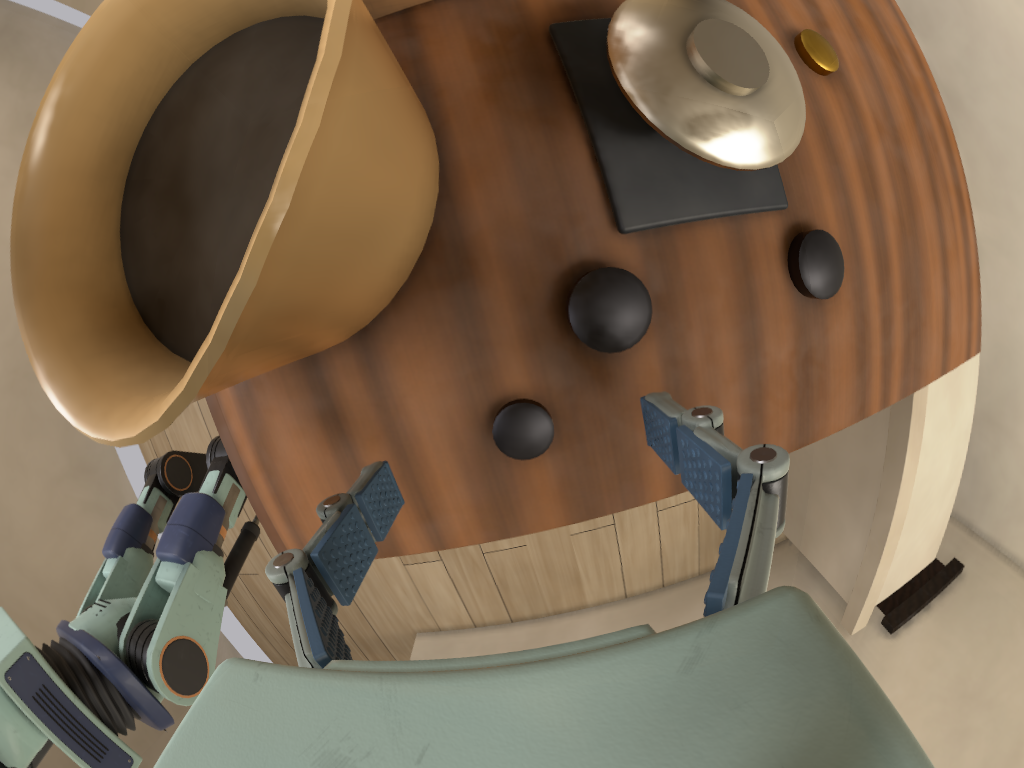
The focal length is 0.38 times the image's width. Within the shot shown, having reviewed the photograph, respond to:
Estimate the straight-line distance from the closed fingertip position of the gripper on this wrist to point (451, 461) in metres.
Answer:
0.06

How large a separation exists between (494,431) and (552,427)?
30mm

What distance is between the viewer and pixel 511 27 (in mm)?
151

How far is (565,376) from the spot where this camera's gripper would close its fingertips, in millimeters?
56

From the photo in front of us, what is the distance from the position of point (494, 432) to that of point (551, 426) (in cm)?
2.9

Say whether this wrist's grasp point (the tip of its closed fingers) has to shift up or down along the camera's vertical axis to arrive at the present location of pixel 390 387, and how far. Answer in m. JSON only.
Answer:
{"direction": "up", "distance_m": 0.032}

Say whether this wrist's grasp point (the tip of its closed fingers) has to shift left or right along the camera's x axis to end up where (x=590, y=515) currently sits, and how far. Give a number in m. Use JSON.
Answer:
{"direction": "right", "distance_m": 0.045}

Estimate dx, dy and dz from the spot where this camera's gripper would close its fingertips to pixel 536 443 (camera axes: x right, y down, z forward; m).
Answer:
(0.011, -0.003, 0.032)

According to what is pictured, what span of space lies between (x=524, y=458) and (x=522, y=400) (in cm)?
3.1

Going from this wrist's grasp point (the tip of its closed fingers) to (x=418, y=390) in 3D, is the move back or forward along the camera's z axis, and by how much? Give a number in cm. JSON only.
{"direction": "forward", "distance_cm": 3.5}

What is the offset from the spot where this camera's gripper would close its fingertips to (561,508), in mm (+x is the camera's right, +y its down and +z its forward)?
(27, 39, 52)

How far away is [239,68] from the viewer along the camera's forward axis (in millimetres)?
103

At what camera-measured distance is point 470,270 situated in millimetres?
187

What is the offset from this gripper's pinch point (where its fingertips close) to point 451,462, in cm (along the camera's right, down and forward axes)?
(-3.6, 1.0, 4.5)

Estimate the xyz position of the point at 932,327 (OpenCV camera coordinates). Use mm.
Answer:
(353, -47, 184)

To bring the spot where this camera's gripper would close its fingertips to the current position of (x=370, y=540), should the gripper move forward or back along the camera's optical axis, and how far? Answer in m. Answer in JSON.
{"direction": "back", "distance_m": 0.027}

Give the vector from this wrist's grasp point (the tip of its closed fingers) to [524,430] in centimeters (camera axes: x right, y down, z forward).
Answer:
(0.4, -1.0, 3.0)

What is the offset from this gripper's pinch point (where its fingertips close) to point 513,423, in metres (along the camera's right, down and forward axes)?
(-0.001, -0.014, 0.029)

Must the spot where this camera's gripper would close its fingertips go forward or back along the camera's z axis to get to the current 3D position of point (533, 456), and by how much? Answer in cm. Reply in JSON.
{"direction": "forward", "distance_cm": 3.4}

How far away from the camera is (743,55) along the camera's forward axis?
0.10m
